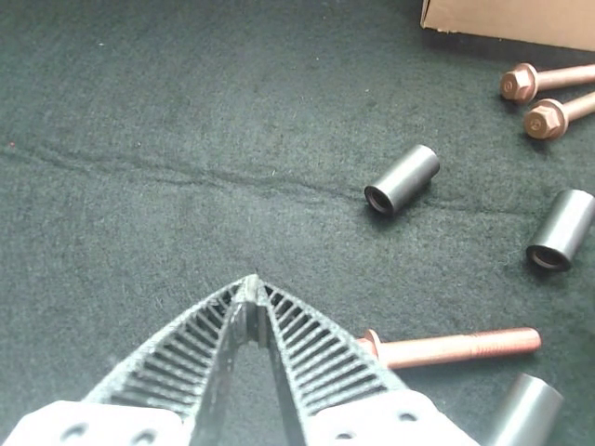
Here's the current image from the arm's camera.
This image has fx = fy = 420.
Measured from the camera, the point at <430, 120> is 247 millimetres away.
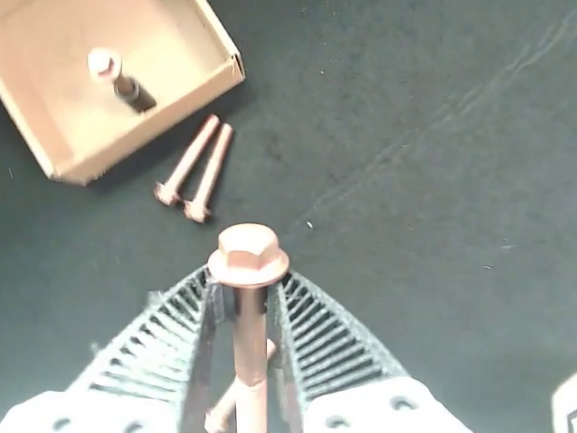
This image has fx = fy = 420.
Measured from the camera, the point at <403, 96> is 360 millimetres away.
